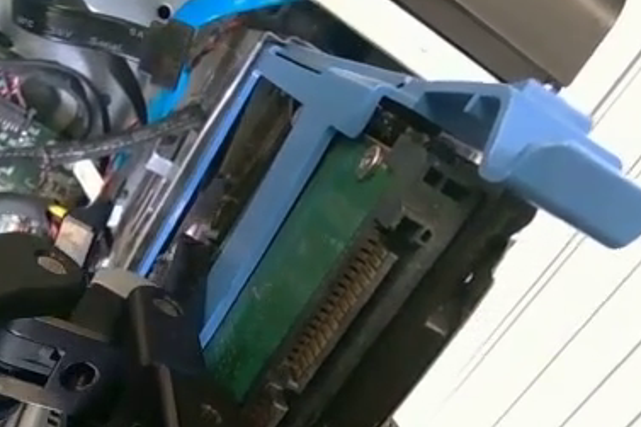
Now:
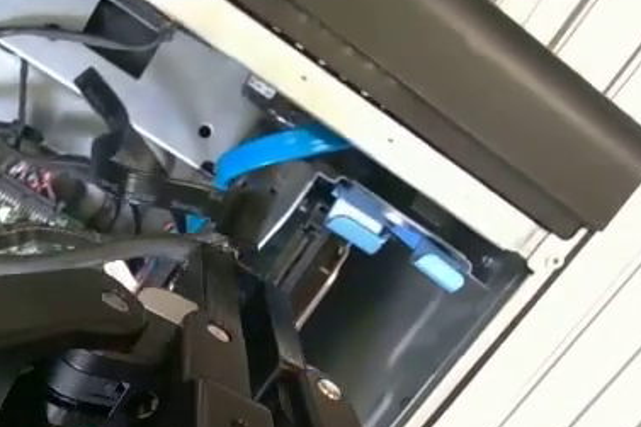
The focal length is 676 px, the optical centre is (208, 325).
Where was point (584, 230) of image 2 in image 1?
[549, 86]
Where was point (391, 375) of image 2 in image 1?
hidden
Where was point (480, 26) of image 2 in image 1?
out of view
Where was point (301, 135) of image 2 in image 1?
out of view
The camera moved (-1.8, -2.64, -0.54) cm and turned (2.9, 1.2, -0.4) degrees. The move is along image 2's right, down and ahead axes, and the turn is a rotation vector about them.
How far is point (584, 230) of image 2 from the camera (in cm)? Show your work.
Same point in image 1: (549, 86)
Lens distortion: small
With the camera's turn undone = (549, 86) rotated by (-2.9, -1.2, 0.4) degrees = (528, 128)
Shift in y = 128 − 230 = -102 px
Pixels from centre = 128 − 325 = -197 px
Depth = (focal length × move down − pixels from centre × move ahead) / shift = (676 × (-2.64) − (-197) × (-0.54)) / (-102) = (-1784.64 − 106.38) / (-102) = -1891.02 / (-102) = 18.5 cm
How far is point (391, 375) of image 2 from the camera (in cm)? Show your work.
Same point in image 1: hidden, so can't triangulate
Estimated depth ≈ 23.8 cm
